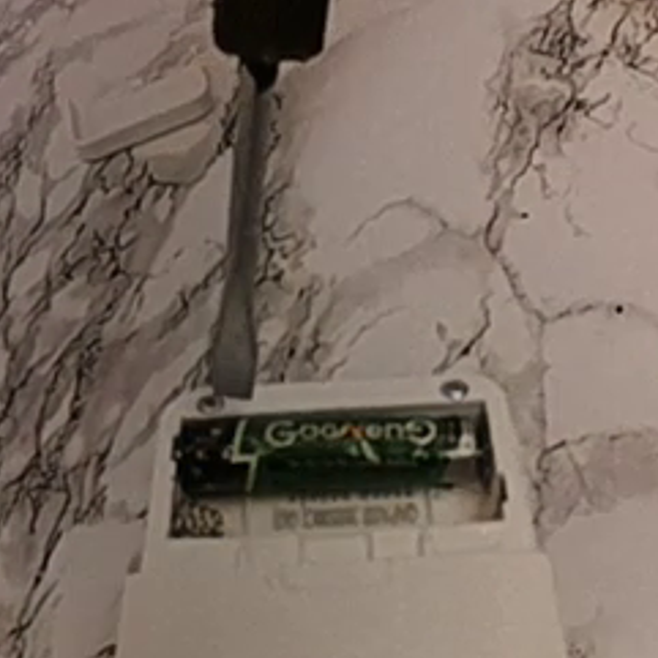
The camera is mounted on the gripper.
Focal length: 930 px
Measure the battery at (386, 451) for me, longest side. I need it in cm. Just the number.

4

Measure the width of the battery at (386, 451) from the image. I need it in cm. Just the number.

1

